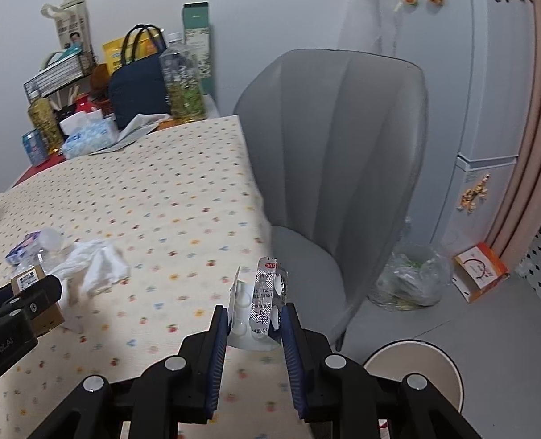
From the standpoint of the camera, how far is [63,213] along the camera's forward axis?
1.148 ft

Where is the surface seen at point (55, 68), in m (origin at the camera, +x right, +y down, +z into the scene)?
(-0.718, -0.546, 0.614)

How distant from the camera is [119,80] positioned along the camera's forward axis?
0.582 meters

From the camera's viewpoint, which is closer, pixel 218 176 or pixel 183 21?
pixel 218 176

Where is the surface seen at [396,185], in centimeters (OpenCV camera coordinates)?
(20.2, -5.7, 40.4)

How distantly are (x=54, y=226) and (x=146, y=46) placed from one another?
637mm

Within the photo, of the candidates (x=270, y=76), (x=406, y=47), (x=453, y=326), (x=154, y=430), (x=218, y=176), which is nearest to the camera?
(x=154, y=430)

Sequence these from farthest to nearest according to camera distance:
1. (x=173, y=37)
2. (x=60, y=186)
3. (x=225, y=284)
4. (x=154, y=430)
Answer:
(x=173, y=37), (x=60, y=186), (x=225, y=284), (x=154, y=430)

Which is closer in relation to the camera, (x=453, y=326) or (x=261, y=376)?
(x=261, y=376)

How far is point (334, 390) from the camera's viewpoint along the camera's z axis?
66 millimetres

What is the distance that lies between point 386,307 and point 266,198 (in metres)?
0.682

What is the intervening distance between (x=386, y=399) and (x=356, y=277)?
495 mm

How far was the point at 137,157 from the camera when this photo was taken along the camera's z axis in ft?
1.591

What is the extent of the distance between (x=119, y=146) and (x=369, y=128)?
0.531 metres

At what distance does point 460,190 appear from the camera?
80.0 centimetres

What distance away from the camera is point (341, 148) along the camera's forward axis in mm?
556

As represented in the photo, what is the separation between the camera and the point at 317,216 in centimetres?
67.4

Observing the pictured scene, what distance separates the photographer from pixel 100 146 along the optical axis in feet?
1.805

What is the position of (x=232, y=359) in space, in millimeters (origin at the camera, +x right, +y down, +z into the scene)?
(-27, 100, 177)

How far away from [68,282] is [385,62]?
2.069 feet

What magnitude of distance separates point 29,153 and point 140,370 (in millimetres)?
804

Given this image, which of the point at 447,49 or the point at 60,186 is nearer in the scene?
the point at 60,186

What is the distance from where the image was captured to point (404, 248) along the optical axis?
1002 mm
